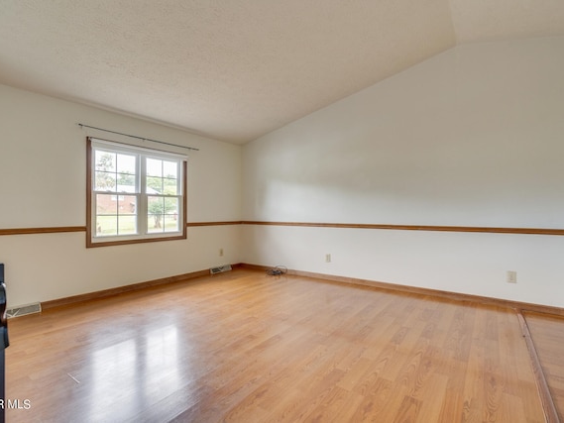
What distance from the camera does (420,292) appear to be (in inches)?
140

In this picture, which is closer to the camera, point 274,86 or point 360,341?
point 360,341

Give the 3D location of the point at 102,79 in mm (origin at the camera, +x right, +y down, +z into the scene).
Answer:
(-1797, -1328, 2964)

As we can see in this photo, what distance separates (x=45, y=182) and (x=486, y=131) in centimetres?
492

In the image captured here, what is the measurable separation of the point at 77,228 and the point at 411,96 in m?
4.41

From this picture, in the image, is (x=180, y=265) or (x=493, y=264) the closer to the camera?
(x=493, y=264)

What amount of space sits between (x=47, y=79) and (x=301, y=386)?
11.7 ft

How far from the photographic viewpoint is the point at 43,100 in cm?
318

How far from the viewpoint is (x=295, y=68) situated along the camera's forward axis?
3.27m

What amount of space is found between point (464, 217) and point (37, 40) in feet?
14.7

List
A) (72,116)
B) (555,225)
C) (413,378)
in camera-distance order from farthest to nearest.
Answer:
1. (72,116)
2. (555,225)
3. (413,378)

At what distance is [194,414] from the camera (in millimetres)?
1525

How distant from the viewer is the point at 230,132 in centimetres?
475

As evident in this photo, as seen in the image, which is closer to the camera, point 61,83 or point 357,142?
point 61,83

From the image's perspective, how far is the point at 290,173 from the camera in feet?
15.7

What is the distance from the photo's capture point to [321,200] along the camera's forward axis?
445 cm

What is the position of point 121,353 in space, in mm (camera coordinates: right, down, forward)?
(-1205, 1069, 2216)

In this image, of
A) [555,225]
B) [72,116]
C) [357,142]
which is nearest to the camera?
[555,225]

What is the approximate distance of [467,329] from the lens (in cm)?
251

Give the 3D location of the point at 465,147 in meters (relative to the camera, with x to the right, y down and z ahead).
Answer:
(2.19, -0.77, 3.28)

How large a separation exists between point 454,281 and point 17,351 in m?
4.24

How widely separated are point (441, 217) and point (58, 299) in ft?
14.9

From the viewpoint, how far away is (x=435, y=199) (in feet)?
11.4
